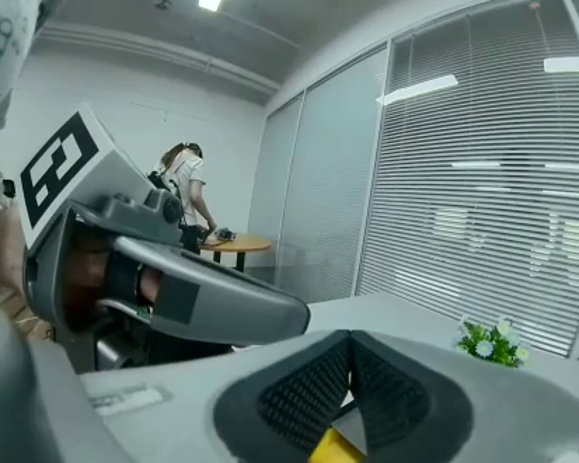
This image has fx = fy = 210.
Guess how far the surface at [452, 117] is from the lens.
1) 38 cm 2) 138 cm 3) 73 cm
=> 3)
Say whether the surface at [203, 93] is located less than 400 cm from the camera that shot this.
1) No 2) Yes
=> 2)
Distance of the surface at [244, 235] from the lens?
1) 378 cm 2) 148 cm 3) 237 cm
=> 3)
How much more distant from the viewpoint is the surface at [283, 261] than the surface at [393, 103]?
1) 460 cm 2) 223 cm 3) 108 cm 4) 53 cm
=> 3)
